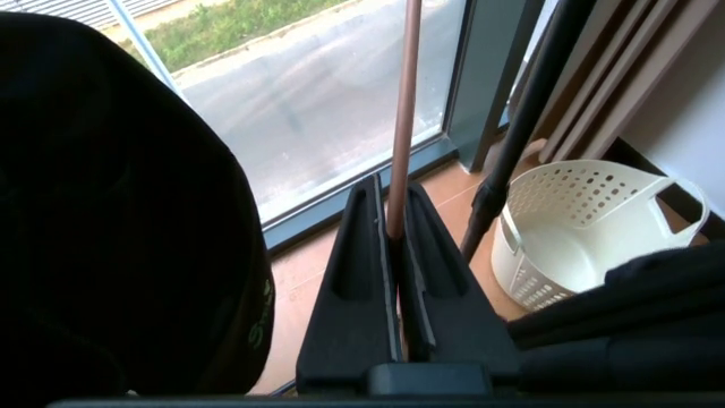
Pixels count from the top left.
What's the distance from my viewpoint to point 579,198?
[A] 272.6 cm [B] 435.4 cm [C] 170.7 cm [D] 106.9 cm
[D]
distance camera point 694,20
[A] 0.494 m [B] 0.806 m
[B]
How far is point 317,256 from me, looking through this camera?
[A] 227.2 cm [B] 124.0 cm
[B]
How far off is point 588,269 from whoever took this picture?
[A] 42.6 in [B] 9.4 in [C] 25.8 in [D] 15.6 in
[A]
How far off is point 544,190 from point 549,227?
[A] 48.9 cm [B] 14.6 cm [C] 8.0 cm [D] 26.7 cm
[B]
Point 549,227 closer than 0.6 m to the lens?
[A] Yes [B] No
[B]
